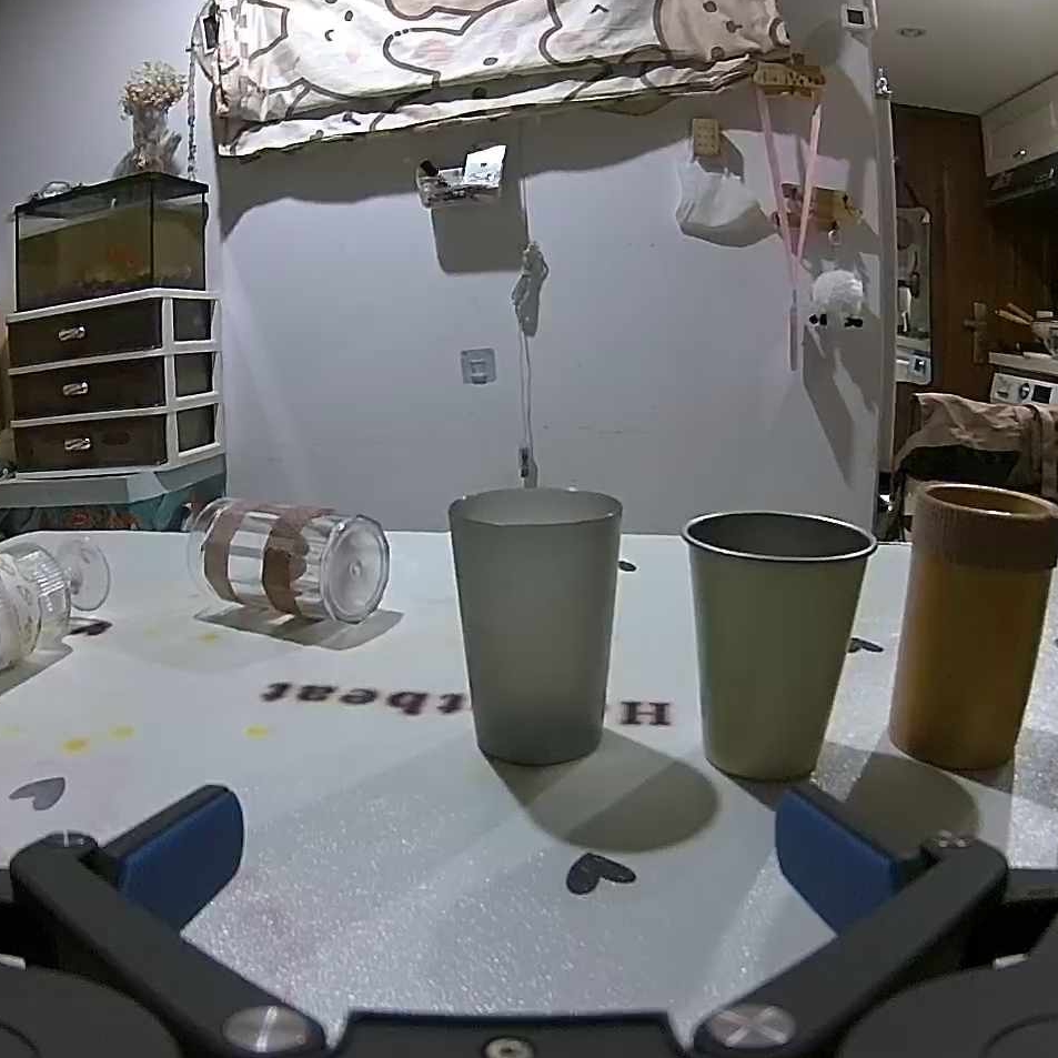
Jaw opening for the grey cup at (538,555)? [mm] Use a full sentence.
The grey cup at (538,555) has a width of 63 mm.
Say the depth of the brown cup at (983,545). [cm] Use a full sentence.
The brown cup at (983,545) lies at roughly 30.1 cm from the camera.
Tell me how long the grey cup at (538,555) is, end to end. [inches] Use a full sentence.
Taking its longest dimension, the grey cup at (538,555) measures about 4.8 in.
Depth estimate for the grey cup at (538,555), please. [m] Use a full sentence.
The range from the camera to the grey cup at (538,555) is 0.325 m.
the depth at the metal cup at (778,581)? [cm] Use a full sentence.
The metal cup at (778,581) has a depth from the camera of 29.9 cm.
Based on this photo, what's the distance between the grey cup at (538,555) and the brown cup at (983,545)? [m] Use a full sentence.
Measured in 3D, the distance from the grey cup at (538,555) to the brown cup at (983,545) is 0.184 m.
